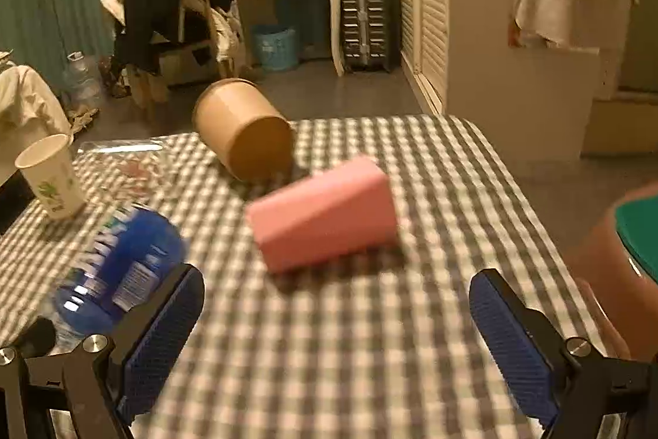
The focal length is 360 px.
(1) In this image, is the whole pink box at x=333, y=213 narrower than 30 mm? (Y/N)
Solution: N
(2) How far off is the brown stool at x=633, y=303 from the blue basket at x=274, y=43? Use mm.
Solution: About 2397 mm
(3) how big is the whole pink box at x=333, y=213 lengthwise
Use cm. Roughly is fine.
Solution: About 9 cm
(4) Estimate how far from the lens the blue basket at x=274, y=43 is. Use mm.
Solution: About 2318 mm
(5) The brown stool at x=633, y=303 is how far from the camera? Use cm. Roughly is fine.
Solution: About 26 cm
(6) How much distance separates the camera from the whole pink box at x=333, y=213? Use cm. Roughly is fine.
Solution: About 23 cm
